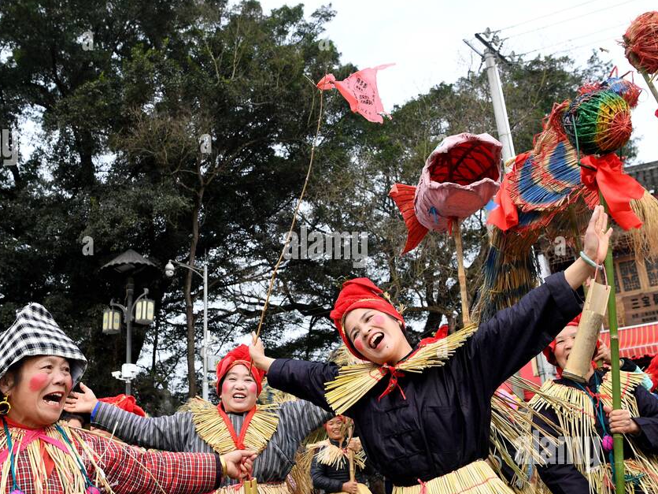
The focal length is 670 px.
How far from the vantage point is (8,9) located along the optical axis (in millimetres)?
17692

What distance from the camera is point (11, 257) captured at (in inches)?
620

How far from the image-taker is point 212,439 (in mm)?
3373

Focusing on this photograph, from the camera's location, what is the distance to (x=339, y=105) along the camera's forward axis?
17637mm

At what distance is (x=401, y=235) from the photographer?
14.9 metres

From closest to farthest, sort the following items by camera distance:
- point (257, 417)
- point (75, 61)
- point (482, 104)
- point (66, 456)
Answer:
point (66, 456), point (257, 417), point (482, 104), point (75, 61)

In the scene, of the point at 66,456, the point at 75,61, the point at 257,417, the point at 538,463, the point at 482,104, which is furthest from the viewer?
the point at 75,61

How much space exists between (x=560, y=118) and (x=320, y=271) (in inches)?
569

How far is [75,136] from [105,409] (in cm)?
1551

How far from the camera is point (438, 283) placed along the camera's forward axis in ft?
50.0

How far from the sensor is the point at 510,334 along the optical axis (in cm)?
210

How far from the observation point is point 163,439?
133 inches

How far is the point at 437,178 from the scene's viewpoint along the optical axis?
250cm

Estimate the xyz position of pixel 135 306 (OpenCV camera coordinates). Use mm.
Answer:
(-3448, 1059, 11877)

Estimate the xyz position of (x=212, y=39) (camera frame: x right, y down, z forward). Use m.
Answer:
(-3.01, -5.32, 17.54)

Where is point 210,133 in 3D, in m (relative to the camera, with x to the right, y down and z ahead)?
(-2.84, -2.70, 16.17)

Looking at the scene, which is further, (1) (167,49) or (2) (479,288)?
(1) (167,49)

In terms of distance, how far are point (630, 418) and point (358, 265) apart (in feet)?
45.2

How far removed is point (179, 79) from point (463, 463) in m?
15.4

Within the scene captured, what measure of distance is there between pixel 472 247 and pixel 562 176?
13.8m

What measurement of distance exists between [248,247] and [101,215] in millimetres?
4073

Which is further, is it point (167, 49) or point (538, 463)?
point (167, 49)

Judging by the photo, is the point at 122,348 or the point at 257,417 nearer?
the point at 257,417
